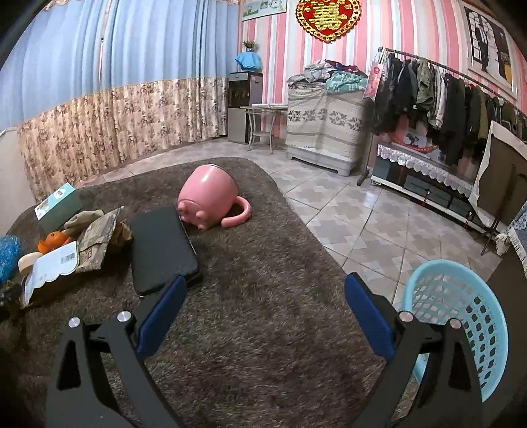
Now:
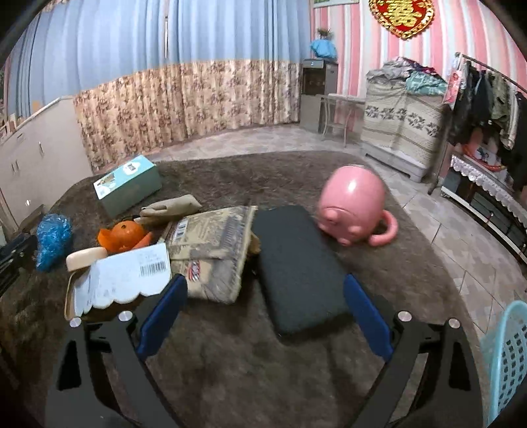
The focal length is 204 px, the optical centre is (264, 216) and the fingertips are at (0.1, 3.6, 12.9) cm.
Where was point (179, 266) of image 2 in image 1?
[83, 255]
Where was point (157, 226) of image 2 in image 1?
[76, 234]
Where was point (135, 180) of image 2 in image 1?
[62, 203]
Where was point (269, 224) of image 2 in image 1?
[144, 221]
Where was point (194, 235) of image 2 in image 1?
[91, 233]
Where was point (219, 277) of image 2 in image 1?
[98, 254]
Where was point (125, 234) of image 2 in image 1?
[53, 240]
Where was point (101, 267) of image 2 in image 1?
[39, 262]
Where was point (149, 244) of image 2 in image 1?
[66, 243]
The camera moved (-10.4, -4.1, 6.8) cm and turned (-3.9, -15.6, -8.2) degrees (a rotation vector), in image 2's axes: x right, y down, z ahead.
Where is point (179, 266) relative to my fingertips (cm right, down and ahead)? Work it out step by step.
In image 1: (83, 255)
Lens distortion: large, but it mostly cancels out here
Without the rotation = (83, 255) rotated by (3.9, 15.6, 8.2) degrees = (163, 217)
Shift in y = 217 - 266 = -49 px
Pixels from centre = 217 - 216 = 1 px
Depth = (focal length * move down - pixels from centre * move ahead) / shift = (204 * (-4.1) - 1 * 6.8) / (-49) = (-836.4 - 6.8) / (-49) = -843.2 / (-49) = 17.2 cm
Right of the camera ~ -7.8 cm
Down from the camera ~ 4.6 cm
Offset = (right, down, depth) - fingertips = (-7.8, 4.6, 17.2) - (0.1, 3.6, 12.9) = (-7.9, 1.0, 4.3) cm
Would closing now pinch that exact spot? no
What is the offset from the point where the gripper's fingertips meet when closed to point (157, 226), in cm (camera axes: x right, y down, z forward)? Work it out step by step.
In image 1: (76, 234)
Lens distortion: too large to triangulate
Depth ~ 22.9 cm
Right of the camera ~ -13.4 cm
Down from the camera ~ 1.2 cm
Offset = (right, down, depth) - fingertips = (-13.4, 1.2, 22.9) - (0.1, 3.6, 12.9) = (-13.5, -2.4, 10.0) cm
Would closing now pinch that exact spot? no
